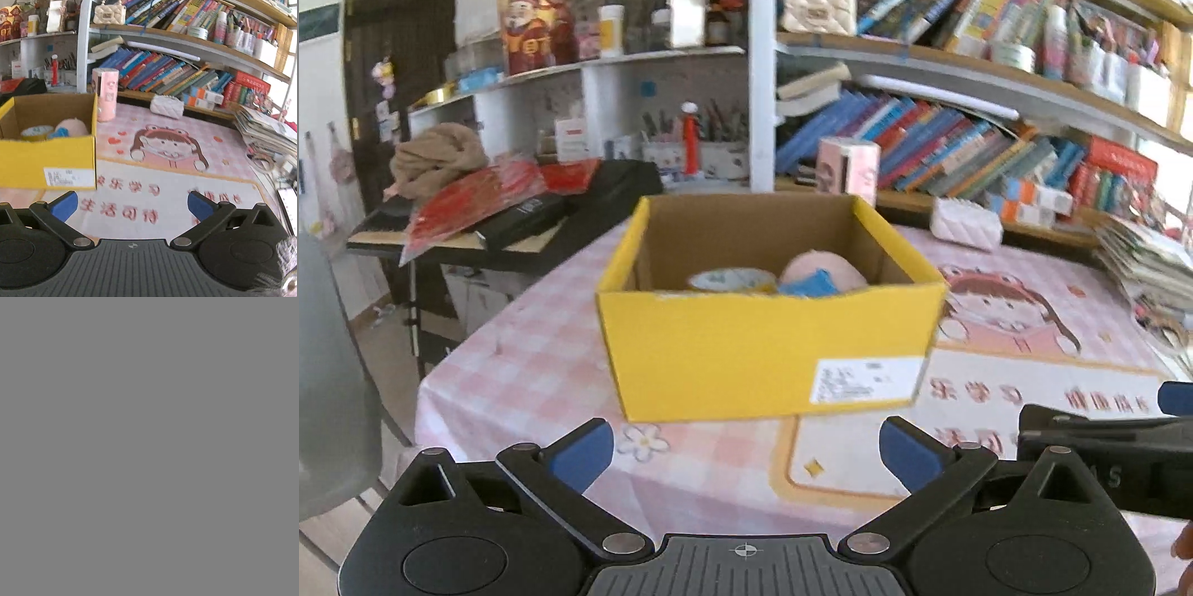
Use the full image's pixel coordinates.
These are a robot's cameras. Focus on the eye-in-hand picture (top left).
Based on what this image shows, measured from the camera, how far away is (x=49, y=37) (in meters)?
0.76

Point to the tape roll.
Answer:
(35,132)

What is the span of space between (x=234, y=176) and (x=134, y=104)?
496 millimetres

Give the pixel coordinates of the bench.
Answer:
(183, 205)

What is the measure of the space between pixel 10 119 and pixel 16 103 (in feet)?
0.15

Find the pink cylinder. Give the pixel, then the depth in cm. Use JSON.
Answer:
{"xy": [106, 96], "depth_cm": 48.0}

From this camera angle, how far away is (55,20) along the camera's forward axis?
453 millimetres

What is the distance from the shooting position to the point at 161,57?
651mm

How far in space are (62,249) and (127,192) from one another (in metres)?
0.27

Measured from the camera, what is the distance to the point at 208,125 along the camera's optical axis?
0.66 metres

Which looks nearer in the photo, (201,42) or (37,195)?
(37,195)

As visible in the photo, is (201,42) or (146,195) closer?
(146,195)

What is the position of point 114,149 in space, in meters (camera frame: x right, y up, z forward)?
(-0.084, -0.001, 0.417)

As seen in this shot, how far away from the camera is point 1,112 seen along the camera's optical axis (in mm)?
277

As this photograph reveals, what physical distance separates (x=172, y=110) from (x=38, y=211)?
1.922 feet

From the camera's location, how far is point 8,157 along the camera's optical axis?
0.21 metres

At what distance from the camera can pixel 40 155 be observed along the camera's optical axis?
0.23 metres

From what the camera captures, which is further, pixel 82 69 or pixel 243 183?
pixel 82 69

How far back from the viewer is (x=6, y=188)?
24.2 cm

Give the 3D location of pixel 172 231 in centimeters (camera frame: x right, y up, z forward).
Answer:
(4.1, -13.6, 25.7)
